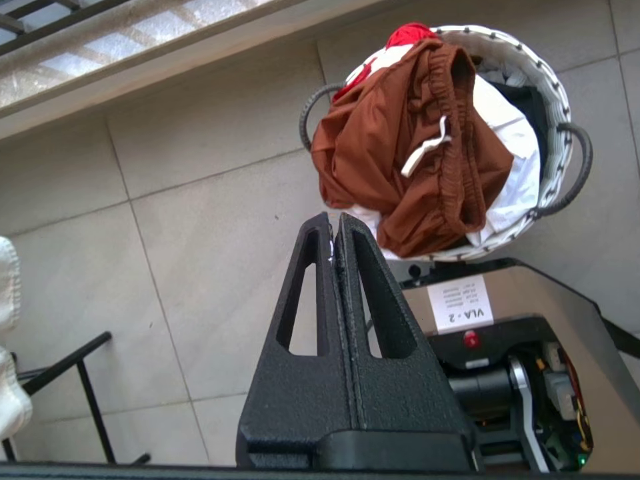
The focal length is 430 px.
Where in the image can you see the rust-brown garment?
(414, 147)

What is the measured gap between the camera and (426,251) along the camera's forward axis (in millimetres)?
658

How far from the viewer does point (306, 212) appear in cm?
106.2

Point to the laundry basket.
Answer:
(561, 120)

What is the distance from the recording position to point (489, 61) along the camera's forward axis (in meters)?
0.73

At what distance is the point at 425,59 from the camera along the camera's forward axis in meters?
0.58
